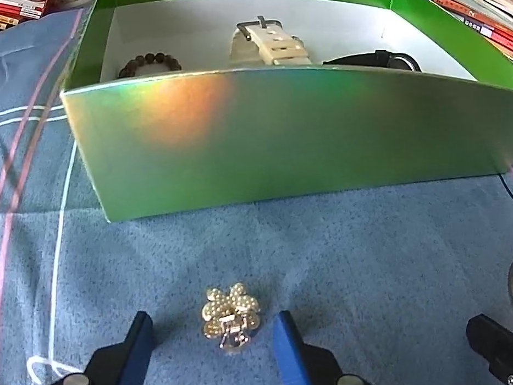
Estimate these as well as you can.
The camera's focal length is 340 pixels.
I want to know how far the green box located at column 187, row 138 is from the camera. Roughly 11.9 cm from the viewpoint.
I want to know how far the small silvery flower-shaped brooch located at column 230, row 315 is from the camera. Roughly 12.4 cm from the viewpoint.
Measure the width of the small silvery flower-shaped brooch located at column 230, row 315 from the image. Approximately 2.1 cm.
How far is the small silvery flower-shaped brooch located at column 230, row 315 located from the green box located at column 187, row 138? Looks like 6.7 cm.
